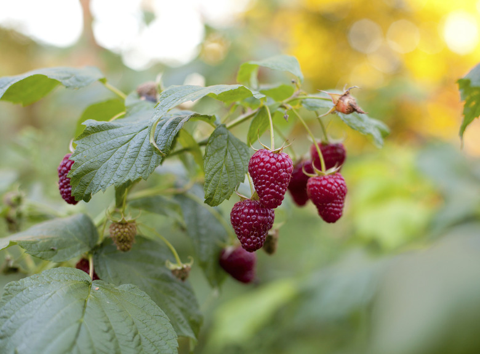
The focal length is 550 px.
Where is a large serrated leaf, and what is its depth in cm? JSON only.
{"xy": [121, 151], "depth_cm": 19.4}
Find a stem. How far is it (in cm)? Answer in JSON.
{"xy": [312, 138], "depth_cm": 22.2}
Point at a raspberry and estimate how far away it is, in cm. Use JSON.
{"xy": [271, 176], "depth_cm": 19.3}
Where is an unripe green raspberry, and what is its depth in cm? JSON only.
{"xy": [123, 234], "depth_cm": 21.2}
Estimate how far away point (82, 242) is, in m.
0.21
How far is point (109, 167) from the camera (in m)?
0.19
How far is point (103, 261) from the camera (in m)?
0.22
